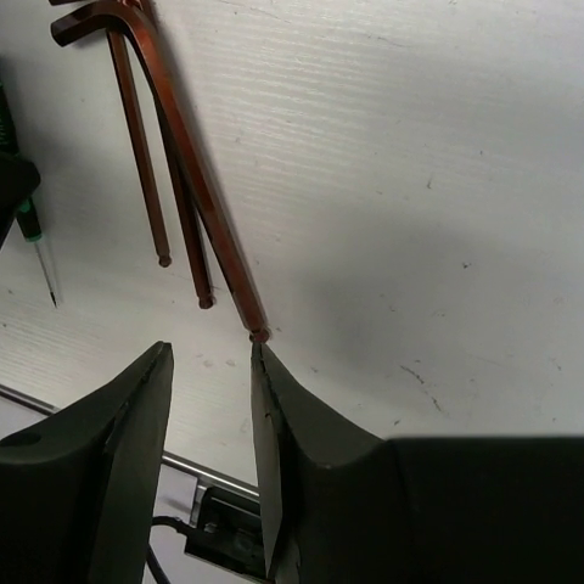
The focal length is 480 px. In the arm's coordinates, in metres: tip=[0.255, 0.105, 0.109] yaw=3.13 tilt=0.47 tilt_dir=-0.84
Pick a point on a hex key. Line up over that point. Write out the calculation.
Hex key: pixel (135, 21)
Where the gripper would land: (286, 233)
Gap right in the image: about -0.063 m
Gap up in the image: about 0.088 m
Image right, in the arm's axes = (cos(yaw), sin(yaw)) = (cos(3.13), sin(3.13)) = (-1.000, 0.012)
Image up, in the arm's axes = (-sin(yaw), cos(yaw)) = (-0.012, -1.000)
Move = gap right * image right + gap up * image up = -0.063 * (-1.000, 0.012) + 0.088 * (-0.012, -1.000) = (0.062, -0.089) m
New position = tip + move = (0.255, 0.105) + (0.062, -0.089) = (0.317, 0.016) m
Length of the move = sqrt(0.062^2 + (-0.089)^2) = 0.108 m
Already lined up (within 0.02 m)? 0.108 >= 0.02, so no
